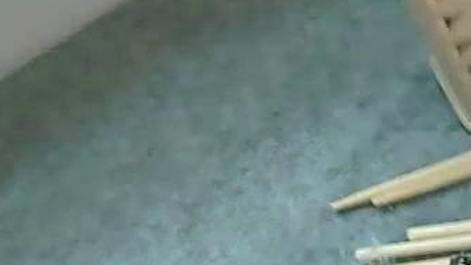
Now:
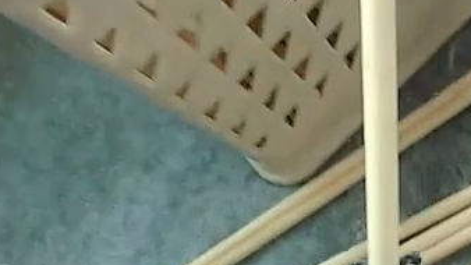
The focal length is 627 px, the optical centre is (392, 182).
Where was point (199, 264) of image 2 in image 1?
[389, 187]
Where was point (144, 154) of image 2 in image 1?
[358, 90]
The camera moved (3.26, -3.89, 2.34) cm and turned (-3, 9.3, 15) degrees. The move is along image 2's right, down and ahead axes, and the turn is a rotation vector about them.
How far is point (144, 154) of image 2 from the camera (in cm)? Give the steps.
In image 1: (358, 90)
Lens distortion: small
Without the rotation = (358, 90) rotated by (3, -9.3, -15) degrees = (226, 80)
Disparity in x = 226 − 144 = 82 px
Pixels from centre = 226 − 392 = -166 px
Depth = (focal length × move right − pixels from centre × move ahead) ÷ disparity = (627 × 3.26 − (-166) × 2.34) ÷ 82 = (2044.02 − (-388.44)) ÷ 82 = 2432.46 ÷ 82 = 29.7 cm
